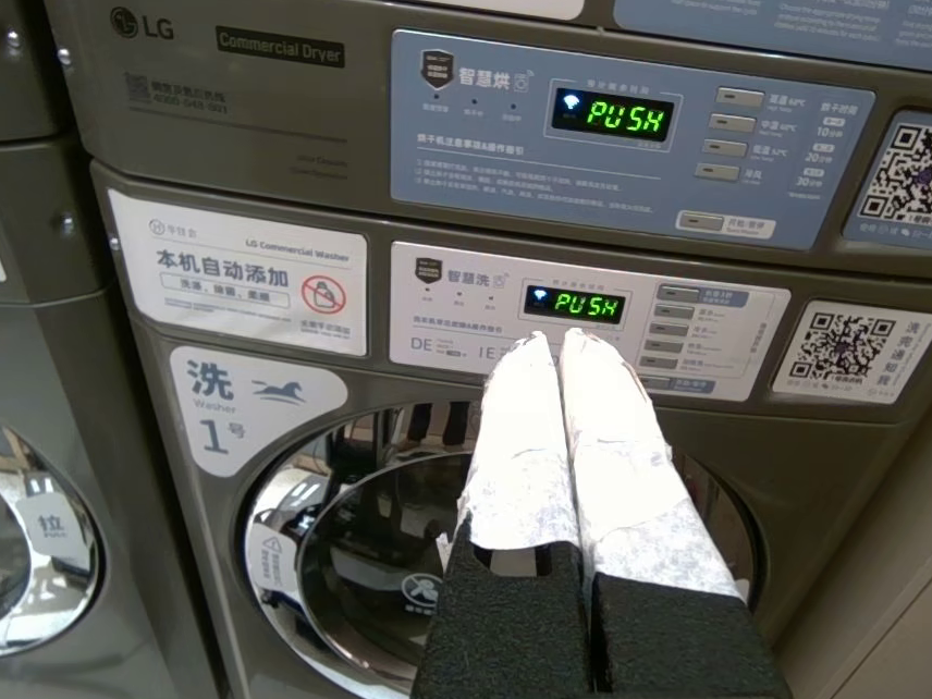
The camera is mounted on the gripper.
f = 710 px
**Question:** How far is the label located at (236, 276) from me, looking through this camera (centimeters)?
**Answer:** Maybe 51.9 cm.

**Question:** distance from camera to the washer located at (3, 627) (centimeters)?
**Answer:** Looks like 85.2 cm.

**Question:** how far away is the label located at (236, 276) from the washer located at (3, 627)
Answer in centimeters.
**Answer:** Around 64.6 cm, point to point.

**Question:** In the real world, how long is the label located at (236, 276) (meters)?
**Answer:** 0.185 m or so.

